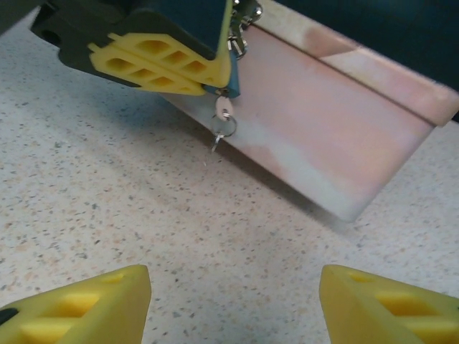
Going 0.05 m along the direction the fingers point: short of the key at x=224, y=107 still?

yes

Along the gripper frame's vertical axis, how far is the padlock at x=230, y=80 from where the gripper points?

up 5.1 cm

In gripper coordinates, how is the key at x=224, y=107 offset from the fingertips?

left 0.5 cm, up 3.7 cm, forward 8.8 cm

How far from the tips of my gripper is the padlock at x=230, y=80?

10.5 cm

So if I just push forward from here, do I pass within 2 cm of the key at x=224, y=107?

no

